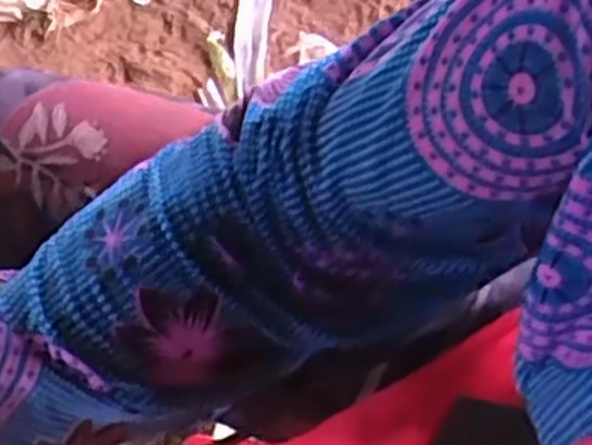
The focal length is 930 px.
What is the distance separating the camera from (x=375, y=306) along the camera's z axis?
15.84 inches

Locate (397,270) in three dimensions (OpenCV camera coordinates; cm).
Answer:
(4.1, 2.0, 38.8)

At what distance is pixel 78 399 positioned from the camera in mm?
350

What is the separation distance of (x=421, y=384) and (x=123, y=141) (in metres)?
0.177

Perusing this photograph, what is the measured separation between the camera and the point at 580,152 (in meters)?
0.323

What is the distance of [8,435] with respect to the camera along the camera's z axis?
34.1 cm

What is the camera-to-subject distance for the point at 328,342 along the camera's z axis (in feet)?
1.296

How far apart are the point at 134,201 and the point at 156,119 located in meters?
0.088

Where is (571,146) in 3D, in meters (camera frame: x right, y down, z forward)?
(0.092, -0.026, 0.321)

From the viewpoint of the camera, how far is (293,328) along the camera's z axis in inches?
15.24

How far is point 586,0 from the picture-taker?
29.3 cm

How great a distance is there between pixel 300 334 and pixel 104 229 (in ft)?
0.312

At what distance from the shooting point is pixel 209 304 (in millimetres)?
361

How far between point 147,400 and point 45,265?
0.066 metres

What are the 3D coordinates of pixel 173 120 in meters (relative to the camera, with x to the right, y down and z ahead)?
(-0.058, -0.048, 0.437)

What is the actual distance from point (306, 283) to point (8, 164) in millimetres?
142

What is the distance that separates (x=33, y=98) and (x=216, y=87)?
59.8 cm

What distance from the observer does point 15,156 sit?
0.402 meters
